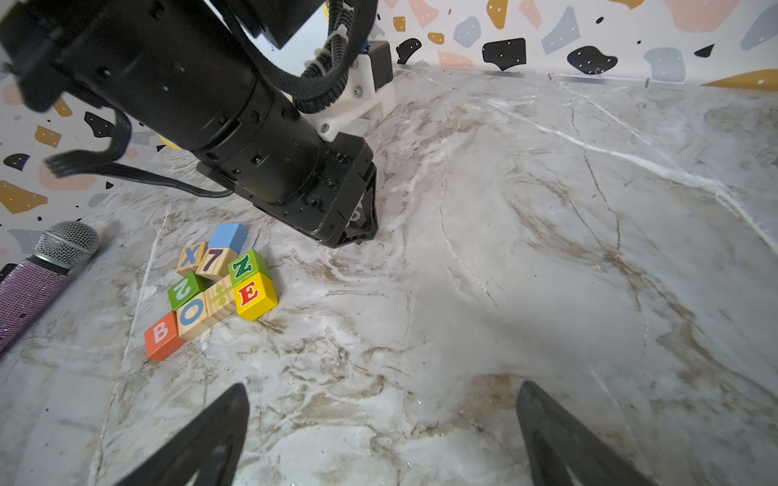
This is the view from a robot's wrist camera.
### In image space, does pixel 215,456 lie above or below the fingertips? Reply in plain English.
In the photo, pixel 215,456 is below the fingertips.

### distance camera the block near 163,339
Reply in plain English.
The scene depth at the block near 163,339 is 24.5 centimeters.

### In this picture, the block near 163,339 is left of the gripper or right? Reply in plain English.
Horizontally, the block near 163,339 is offset from the gripper to the left.

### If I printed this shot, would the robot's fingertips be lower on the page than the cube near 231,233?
Yes.

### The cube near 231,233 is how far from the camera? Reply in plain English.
The cube near 231,233 has a depth from the camera of 29.5 centimeters.

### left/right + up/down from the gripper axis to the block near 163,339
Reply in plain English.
In the tool frame, pointing the fingers straight at the block near 163,339 calls for a shift of 20.0 centimeters to the left and 9.6 centimeters down.

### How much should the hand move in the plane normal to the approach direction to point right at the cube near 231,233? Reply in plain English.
In the end effector's frame, pointing the fingers straight at the cube near 231,233 calls for a shift of 16.7 centimeters to the left and 3.7 centimeters down.

